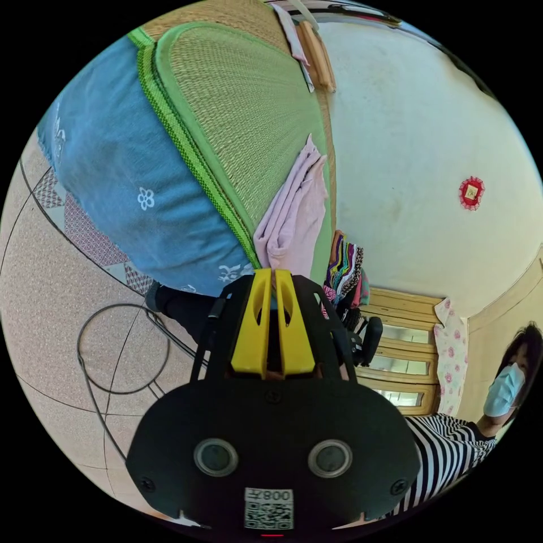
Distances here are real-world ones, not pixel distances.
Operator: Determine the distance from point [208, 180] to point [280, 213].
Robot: 14.0 cm.
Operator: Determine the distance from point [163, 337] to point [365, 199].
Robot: 172.3 cm.
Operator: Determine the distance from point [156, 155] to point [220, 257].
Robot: 15.7 cm.
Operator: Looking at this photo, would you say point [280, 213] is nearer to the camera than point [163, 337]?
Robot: Yes.
